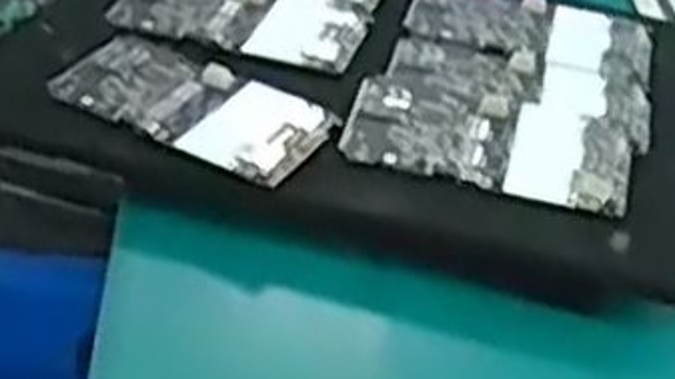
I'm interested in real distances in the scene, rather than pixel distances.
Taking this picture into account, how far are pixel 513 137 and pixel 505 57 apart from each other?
7.5 cm

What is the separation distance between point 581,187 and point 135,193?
0.20 m

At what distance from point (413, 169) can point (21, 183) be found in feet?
0.84

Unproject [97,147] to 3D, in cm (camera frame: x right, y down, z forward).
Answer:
(-11.4, -2.0, 60.9)

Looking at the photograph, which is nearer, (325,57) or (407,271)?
(407,271)

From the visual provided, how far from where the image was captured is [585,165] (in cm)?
59.5

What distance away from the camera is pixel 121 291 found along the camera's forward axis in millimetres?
548

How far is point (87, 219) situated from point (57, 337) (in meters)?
0.09

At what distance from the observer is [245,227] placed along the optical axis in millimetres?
572

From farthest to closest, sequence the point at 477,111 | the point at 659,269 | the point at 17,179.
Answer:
the point at 17,179 → the point at 477,111 → the point at 659,269

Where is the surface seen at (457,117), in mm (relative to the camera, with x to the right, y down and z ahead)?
(58, -35, 619)

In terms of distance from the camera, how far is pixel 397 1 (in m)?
0.72

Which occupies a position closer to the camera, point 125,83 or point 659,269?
point 659,269

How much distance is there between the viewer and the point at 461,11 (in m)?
0.71

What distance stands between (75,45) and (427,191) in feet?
0.64

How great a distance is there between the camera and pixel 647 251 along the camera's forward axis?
564 millimetres

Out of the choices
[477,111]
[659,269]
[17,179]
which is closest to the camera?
[659,269]

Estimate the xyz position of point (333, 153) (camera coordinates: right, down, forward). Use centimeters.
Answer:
(-0.2, -1.7, 59.6)

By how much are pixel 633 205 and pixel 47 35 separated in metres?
0.31

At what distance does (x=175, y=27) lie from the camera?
673mm

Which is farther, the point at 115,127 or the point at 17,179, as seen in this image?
the point at 17,179

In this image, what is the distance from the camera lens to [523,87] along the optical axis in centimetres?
65.1

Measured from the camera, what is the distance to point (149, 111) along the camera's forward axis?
610mm
